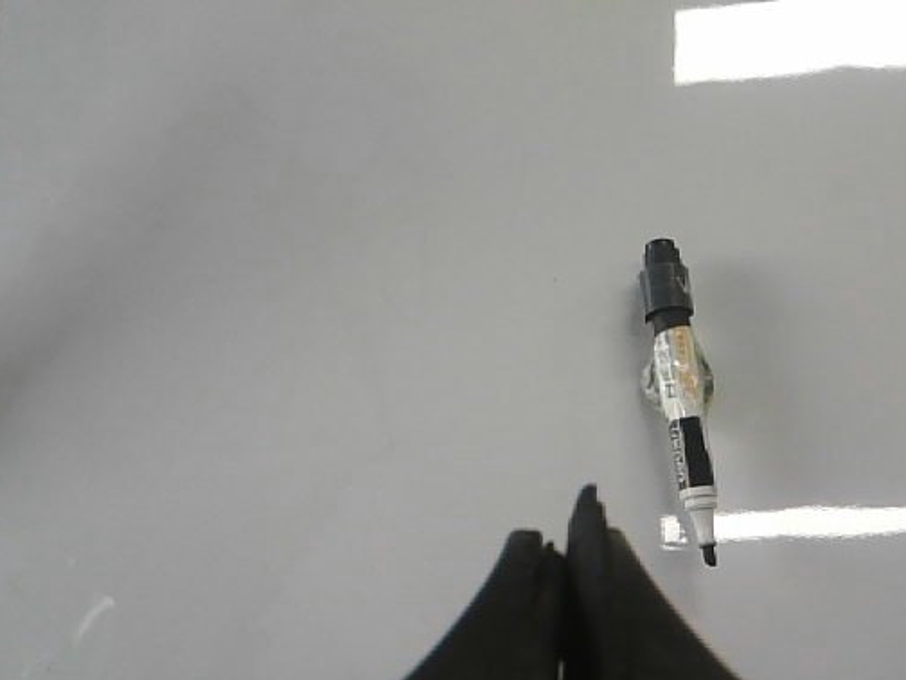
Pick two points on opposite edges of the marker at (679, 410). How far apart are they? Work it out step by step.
Physical size ≈ 11.2 cm
Edge pixels: (673, 241), (683, 507)
Apparent size = √((683 − 673)² + (507 − 241)²) = 266 px
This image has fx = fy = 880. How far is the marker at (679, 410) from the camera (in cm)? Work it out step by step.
Distance = focal length × physical size / apparent size = 880 × 11.2 / 266 = 37.1 cm
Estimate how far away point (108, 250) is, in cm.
41.1
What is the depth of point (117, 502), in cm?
38.1
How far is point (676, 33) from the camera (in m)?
0.43
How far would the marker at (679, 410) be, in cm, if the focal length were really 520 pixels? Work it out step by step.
Distance = focal length × physical size / apparent size = 520 × 11.2 / 266 = 21.9 cm
